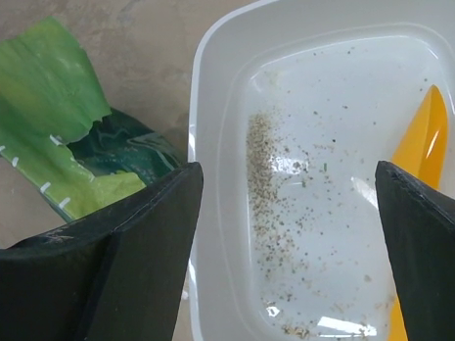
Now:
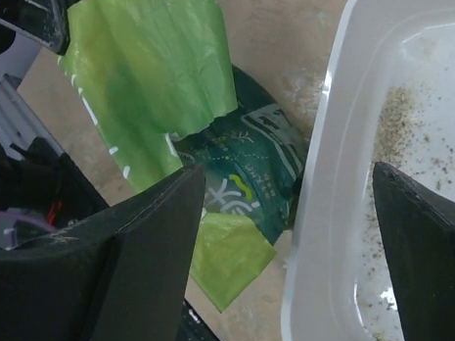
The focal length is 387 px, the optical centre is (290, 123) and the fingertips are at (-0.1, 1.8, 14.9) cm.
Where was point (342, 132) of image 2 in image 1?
[217, 160]
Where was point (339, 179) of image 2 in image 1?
[222, 201]
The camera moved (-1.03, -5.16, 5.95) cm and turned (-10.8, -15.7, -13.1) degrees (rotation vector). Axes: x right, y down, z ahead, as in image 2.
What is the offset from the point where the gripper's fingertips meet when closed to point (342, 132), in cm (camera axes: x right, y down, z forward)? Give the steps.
Same point in image 1: (217, 160)
Lens distortion: small
Corrected for the turn = (217, 160) rotated by (10.8, 15.7, 13.1) degrees = (325, 82)
Shift in y = 82 − 132 = -50 px
Pixels from centre = 82 − 123 = -41 px
Depth = (focal length × move down − pixels from centre × move ahead) ÷ shift = (387 × (-5.16) − (-41) × 5.95) ÷ (-50) = (-1996.92 − (-243.95)) ÷ (-50) = -1752.97 ÷ (-50) = 35.1 cm
Right of the camera = (x − centre x) × depth ÷ focal length = (342 − 290) × 35.1 ÷ 387 = 4.7 cm
Down from the camera = (y − centre y) × depth ÷ focal length = (132 − 123) × 35.1 ÷ 387 = 0.8 cm
From the fingertips = (right, down, depth) − fingertips = (4.7, 0.8, 35.1) − (-0.1, 1.8, 14.9) = (4.8, -1.0, 20.2) cm
Between the fingers? no
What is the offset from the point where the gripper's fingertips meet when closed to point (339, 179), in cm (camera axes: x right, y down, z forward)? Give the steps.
Same point in image 1: (222, 201)
Lens distortion: small
Corrected for the turn = (222, 201) rotated by (10.8, 15.7, 13.1) degrees = (321, 122)
Shift in y = 122 − 179 = -57 px
Pixels from centre = 122 − 123 = -1 px
Depth = (focal length × move down − pixels from centre × move ahead) ÷ shift = (387 × (-5.16) − (-1) × 5.95) ÷ (-57) = (-1996.92 − (-5.95)) ÷ (-57) = -1990.97 ÷ (-57) = 34.9 cm
Right of the camera = (x − centre x) × depth ÷ focal length = (339 − 290) × 34.9 ÷ 387 = 4.4 cm
Down from the camera = (y − centre y) × depth ÷ focal length = (179 − 123) × 34.9 ÷ 387 = 5.1 cm
From the fingertips = (right, down, depth) − fingertips = (4.4, 5.1, 34.9) − (-0.1, 1.8, 14.9) = (4.5, 3.3, 20.0) cm
Between the fingers? no
